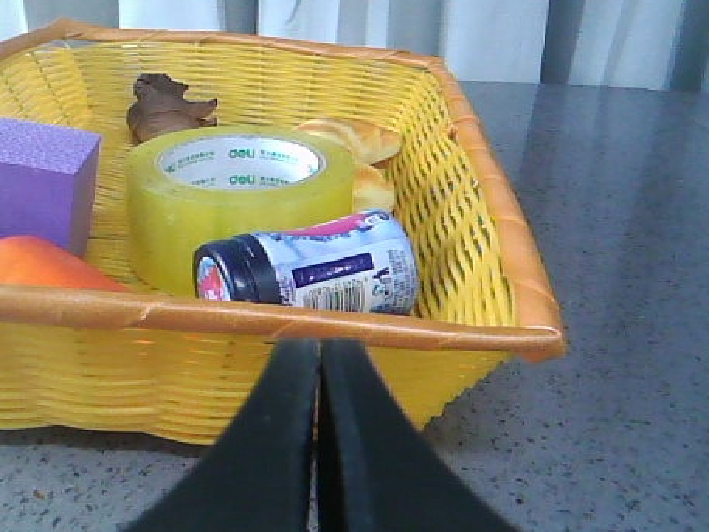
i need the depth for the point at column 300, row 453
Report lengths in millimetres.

Depth: 82 mm.

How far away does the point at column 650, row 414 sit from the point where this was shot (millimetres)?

Its depth is about 311 mm.

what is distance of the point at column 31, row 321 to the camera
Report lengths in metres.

Looks like 0.21 m.

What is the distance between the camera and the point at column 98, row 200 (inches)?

Close to 17 in.

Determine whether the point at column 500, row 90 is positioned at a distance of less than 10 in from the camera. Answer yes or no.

no

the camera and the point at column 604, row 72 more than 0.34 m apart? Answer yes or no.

yes

